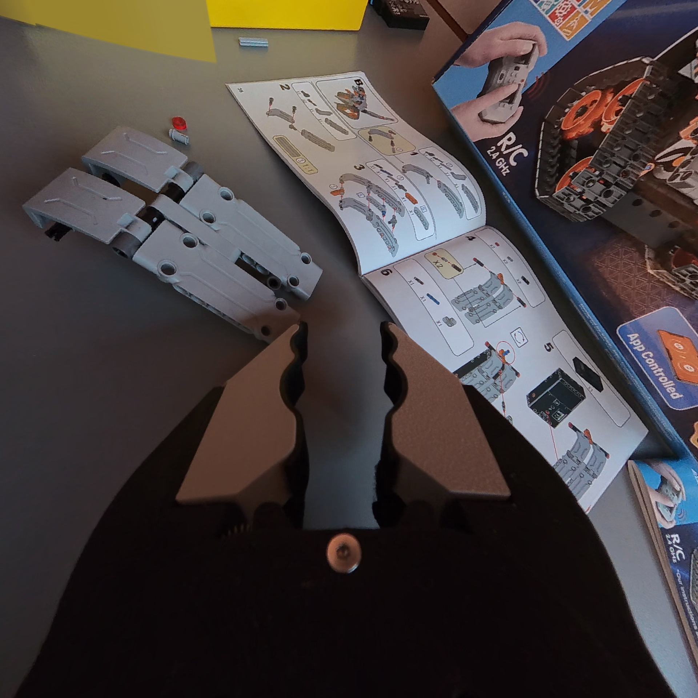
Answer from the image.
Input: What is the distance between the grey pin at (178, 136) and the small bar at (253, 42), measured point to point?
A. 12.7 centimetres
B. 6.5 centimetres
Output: A
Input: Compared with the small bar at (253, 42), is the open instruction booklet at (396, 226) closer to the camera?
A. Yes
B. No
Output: A
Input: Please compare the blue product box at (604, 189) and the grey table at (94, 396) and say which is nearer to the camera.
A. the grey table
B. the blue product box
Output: A
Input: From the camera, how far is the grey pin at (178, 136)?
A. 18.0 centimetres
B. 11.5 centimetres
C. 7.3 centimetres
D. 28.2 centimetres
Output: A
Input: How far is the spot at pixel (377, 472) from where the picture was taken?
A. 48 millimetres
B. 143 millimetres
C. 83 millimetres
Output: B
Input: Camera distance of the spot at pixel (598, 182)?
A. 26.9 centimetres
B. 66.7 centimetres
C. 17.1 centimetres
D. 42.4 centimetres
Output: C
